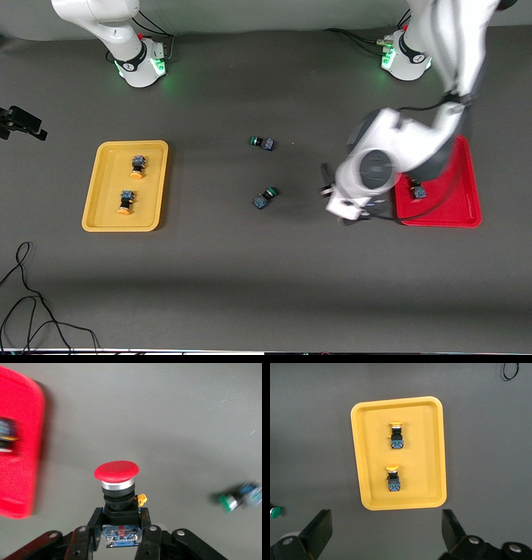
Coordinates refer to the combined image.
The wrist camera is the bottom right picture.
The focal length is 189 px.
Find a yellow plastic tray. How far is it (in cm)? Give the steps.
Pixel: (362, 478)
Edges: (395, 399), (403, 509)
Apparent size = sqrt((403 - 395)^2 + (509 - 399)^2) = 110 px
Physical size ≈ 33.8 cm
Depth = focal length * physical size / apparent size = 189 * 33.8 / 110 = 58.1 cm
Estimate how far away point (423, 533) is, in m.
0.631
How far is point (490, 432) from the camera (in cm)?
56.0
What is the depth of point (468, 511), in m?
0.606
